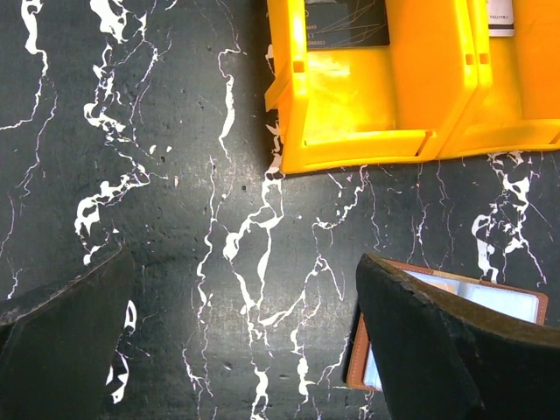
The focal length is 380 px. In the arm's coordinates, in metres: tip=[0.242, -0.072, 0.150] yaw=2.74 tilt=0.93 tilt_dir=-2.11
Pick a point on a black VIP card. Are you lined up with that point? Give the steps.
Black VIP card: at (346, 22)
Spot straight below the gripper: (210, 243)
Offset right in the image ≈ 0.106 m
Offset up in the image ≈ 0.177 m
Image right, in the arm's axes = (cos(yaw), sin(yaw)) = (cos(2.74), sin(2.74)) = (-0.920, 0.391)
Image up, in the arm's axes = (-sin(yaw), cos(yaw)) = (-0.391, -0.920)
Move = offset right * image right + offset up * image up = 0.106 * (-0.920, 0.391) + 0.177 * (-0.391, -0.920) = (-0.167, -0.121) m
Goal = tip + move = (0.242, -0.072) + (-0.167, -0.121) = (0.075, -0.193) m
Distance to move = sqrt((-0.167)^2 + (-0.121)^2) = 0.206 m
Lined up (within 0.02 m)? 0.206 >= 0.02, so no
